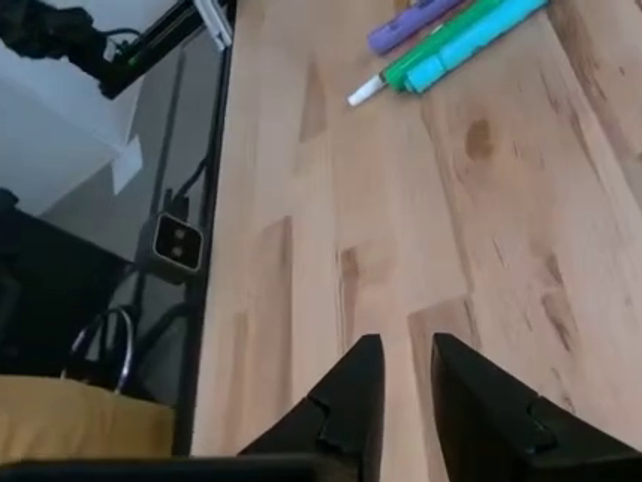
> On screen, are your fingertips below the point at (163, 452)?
No.
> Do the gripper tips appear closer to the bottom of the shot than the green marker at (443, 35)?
Yes.
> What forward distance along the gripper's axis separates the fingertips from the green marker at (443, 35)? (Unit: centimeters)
About 28.8 centimeters.
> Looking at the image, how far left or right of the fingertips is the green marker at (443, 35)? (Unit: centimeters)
4.6 centimeters to the right.
